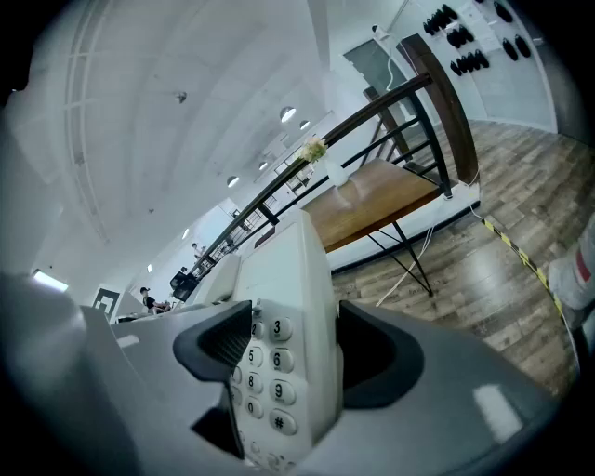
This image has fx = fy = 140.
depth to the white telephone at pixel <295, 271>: 9 centimetres
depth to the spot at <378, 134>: 181 centimetres
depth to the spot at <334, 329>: 7 centimetres
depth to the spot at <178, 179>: 371 centimetres
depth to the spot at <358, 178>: 71 centimetres
